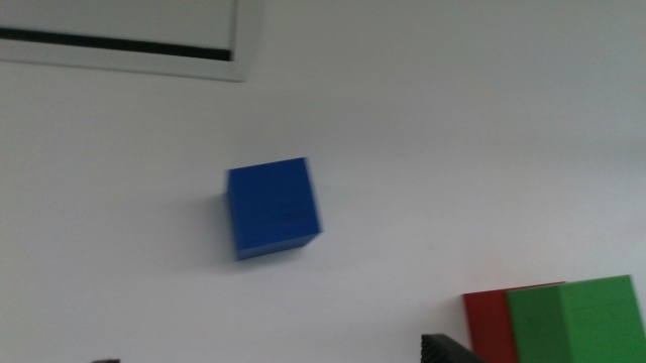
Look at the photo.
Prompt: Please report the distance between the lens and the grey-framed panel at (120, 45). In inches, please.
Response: 12.6 in

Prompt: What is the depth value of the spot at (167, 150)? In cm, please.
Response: 30.5 cm

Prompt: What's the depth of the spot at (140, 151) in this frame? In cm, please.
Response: 30.3 cm

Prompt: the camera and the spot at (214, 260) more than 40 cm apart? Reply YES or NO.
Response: NO

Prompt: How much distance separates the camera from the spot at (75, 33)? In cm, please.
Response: 31.9 cm

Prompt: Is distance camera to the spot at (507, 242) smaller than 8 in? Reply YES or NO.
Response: NO

